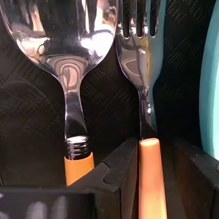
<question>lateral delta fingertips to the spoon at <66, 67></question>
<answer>1.5 inches to the left</answer>
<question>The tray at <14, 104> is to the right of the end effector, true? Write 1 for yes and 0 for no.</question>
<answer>0</answer>
